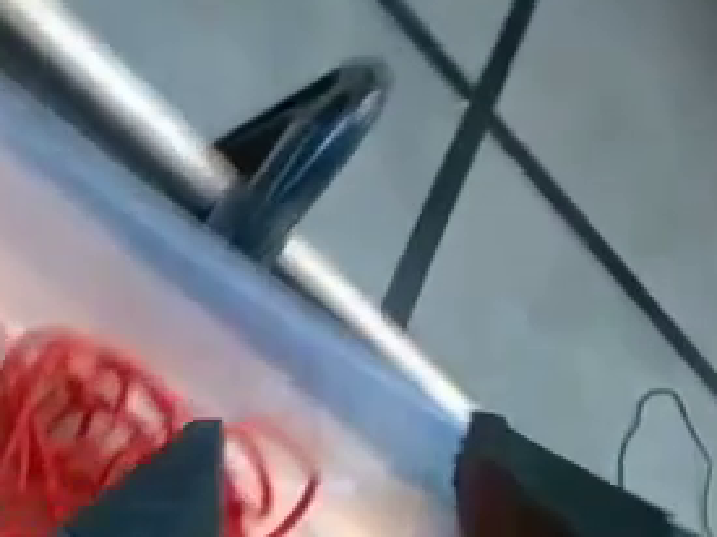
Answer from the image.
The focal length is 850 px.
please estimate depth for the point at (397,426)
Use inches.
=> 11.0
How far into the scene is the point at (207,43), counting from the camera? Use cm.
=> 141.1
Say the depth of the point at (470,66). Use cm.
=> 192.9
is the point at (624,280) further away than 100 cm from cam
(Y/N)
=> Y
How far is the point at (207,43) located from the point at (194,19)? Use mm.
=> 44
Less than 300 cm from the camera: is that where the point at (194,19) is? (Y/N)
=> Y
